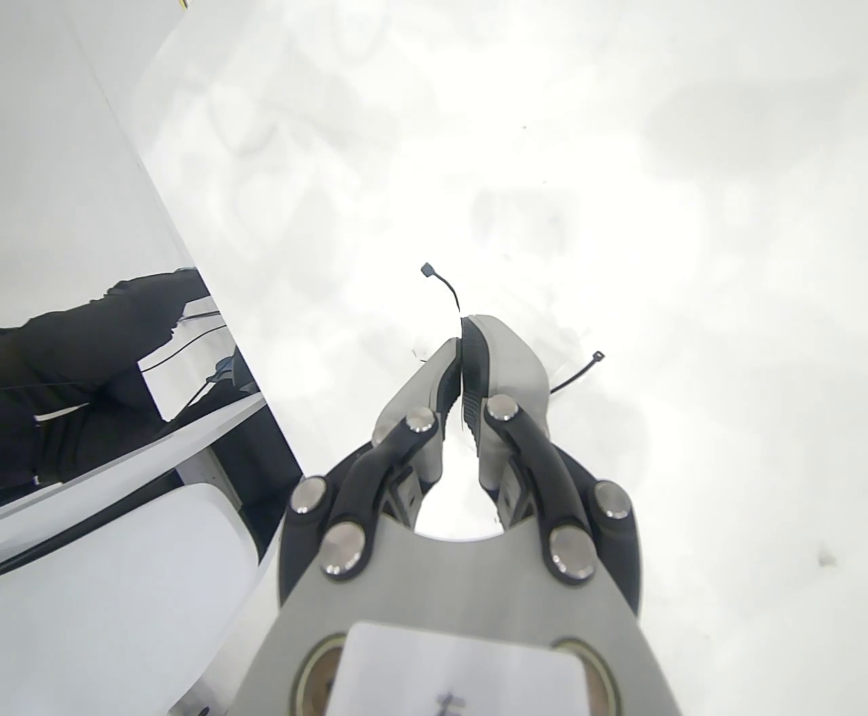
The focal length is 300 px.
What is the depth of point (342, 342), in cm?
26.7
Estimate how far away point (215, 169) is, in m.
0.259
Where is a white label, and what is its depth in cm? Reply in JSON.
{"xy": [393, 670], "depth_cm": 4.4}
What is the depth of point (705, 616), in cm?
21.9
